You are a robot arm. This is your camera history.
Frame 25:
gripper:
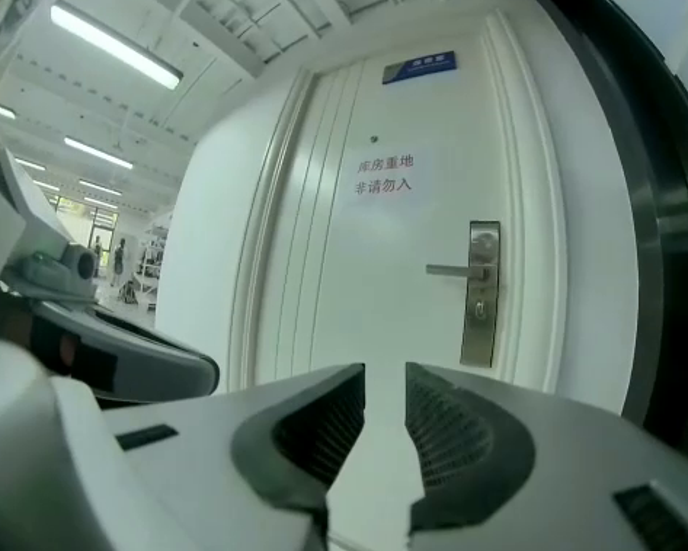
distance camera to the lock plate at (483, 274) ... 38.3 cm
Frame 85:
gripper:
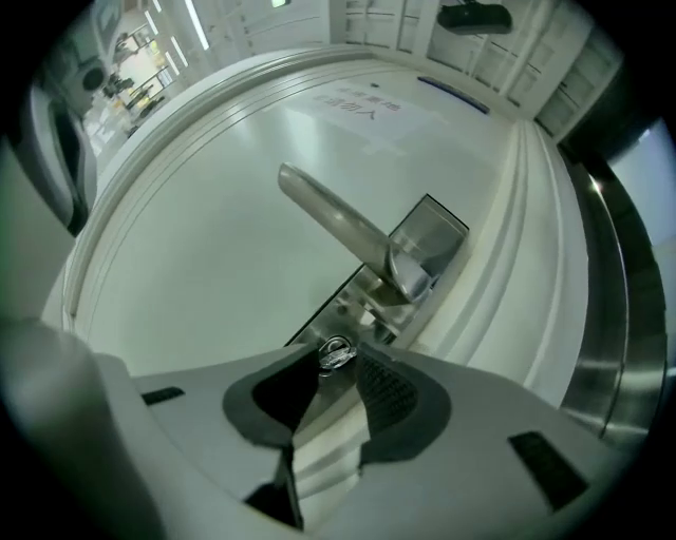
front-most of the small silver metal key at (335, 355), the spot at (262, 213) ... The small silver metal key at (335, 355)
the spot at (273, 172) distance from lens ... 19.4 cm
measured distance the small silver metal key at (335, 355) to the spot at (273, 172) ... 23.7 cm
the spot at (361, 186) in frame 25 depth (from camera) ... 66.0 cm
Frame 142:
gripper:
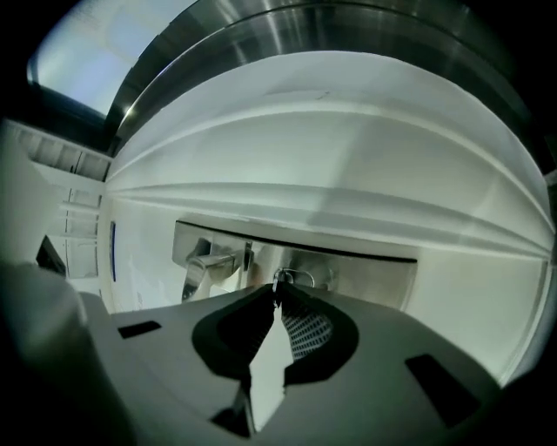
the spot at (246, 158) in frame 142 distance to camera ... 11.3 cm
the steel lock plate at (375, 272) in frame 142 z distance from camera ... 10.4 cm
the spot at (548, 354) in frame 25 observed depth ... 29.6 cm
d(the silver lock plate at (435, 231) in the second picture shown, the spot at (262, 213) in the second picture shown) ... 20.1 cm
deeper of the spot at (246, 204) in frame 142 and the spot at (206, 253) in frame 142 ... The spot at (206, 253) in frame 142
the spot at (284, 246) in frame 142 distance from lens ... 13.0 cm
